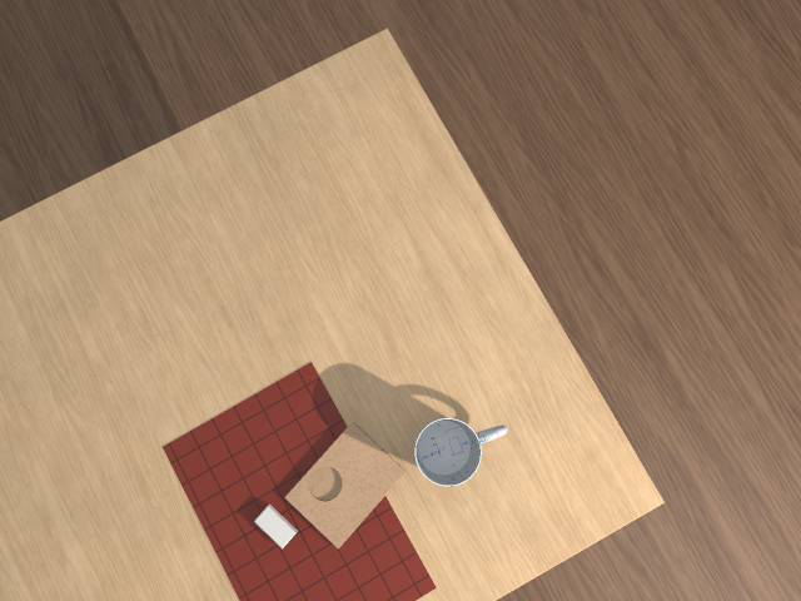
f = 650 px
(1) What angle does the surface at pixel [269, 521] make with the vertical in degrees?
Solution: 89
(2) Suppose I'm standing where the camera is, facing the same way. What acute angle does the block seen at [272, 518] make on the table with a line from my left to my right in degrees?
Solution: 42
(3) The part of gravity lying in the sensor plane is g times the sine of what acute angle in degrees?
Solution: 9
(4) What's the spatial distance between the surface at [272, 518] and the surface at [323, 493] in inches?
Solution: 2.6
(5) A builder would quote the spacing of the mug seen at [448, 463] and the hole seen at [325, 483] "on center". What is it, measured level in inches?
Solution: 5.9
